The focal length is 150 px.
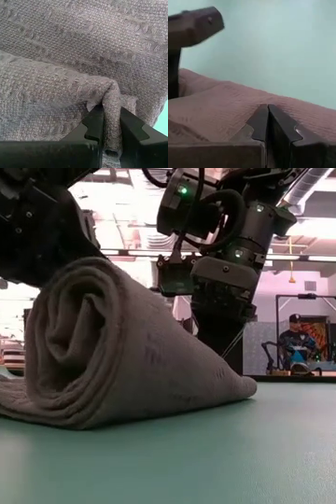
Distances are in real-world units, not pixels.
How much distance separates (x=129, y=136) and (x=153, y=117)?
56mm

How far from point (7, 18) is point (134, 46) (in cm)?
10.0

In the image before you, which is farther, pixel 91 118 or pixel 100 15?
pixel 100 15

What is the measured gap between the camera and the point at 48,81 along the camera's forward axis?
10.0cm

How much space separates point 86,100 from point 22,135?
0.054 metres

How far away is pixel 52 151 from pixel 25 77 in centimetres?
7.7

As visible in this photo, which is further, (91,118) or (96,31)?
(96,31)

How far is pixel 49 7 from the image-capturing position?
0.380 feet

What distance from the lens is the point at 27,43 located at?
0.398 ft

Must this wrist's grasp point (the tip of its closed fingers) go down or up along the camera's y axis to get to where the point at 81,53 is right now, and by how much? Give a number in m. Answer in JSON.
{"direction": "up", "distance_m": 0.042}

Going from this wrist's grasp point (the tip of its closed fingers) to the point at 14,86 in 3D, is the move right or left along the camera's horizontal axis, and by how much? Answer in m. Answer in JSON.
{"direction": "left", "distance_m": 0.063}

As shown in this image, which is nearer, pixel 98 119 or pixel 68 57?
pixel 98 119

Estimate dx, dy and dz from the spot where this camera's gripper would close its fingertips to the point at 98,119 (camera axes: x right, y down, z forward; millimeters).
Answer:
(-10, -1, -31)

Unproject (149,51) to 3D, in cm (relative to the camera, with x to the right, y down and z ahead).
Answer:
(4.8, -2.4, 10.8)

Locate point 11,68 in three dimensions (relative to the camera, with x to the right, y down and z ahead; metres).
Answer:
(-0.049, -0.010, 0.105)

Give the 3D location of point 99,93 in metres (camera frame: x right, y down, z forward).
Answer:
(0.010, 0.006, 0.096)

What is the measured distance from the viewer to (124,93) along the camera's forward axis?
11.6 centimetres

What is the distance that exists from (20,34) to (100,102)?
82 mm

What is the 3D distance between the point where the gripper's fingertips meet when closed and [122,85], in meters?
0.023

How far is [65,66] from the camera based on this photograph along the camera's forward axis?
12.1 cm

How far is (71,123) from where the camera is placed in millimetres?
107

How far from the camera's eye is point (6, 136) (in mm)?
116

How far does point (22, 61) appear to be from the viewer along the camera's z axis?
0.369 feet

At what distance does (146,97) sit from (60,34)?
82mm

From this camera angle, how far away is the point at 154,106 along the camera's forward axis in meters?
0.113
